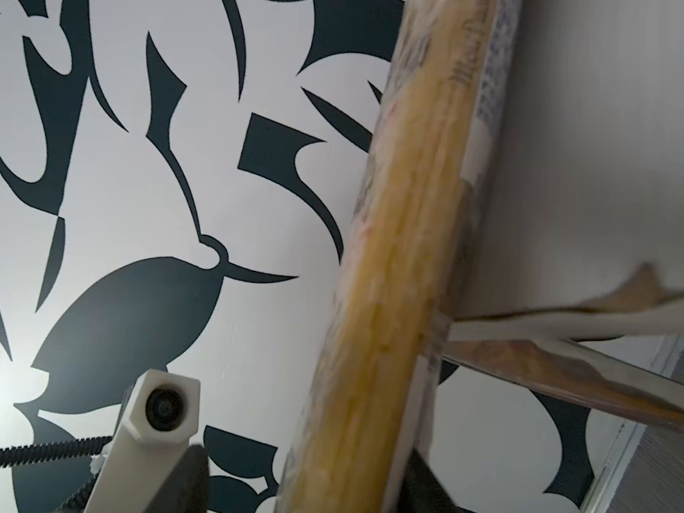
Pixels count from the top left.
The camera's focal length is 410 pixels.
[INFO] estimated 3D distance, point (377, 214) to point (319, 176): 35.0 cm
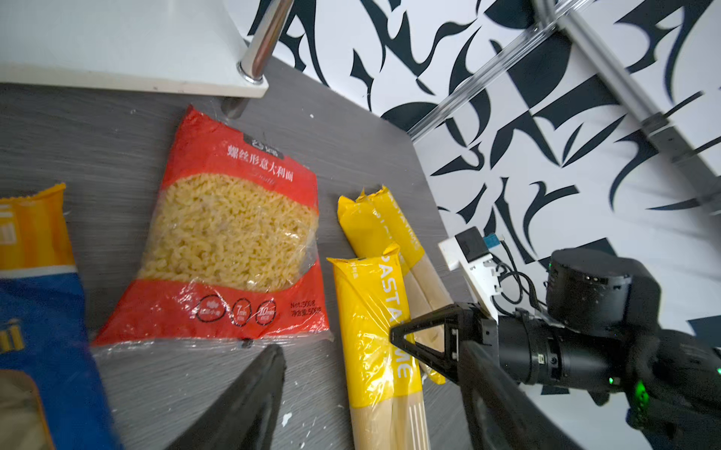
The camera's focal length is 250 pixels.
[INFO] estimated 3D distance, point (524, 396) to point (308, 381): 25.4 cm
